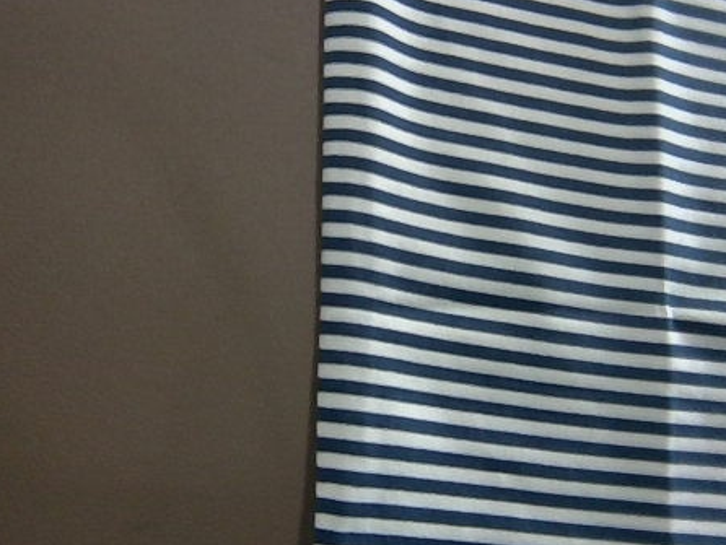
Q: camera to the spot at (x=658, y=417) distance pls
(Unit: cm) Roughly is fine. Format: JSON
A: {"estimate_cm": 19}
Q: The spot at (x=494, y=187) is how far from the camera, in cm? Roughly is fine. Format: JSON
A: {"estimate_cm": 19}
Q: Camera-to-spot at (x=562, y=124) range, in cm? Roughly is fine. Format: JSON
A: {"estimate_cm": 20}
